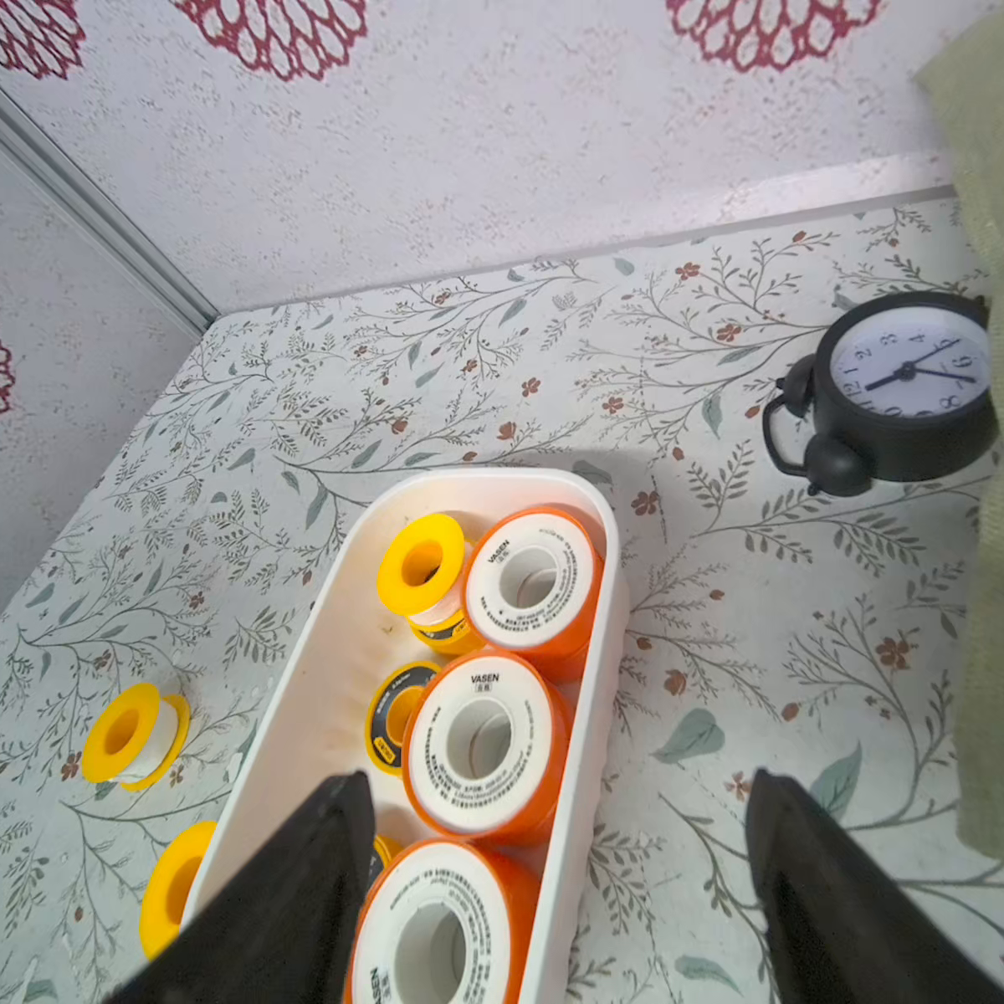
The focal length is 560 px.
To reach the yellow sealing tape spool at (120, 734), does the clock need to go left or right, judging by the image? left
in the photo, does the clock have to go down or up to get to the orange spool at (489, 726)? down
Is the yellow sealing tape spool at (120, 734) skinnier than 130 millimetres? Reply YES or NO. YES
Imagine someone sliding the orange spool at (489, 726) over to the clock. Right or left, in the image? right
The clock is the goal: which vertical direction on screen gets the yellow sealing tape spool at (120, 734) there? up
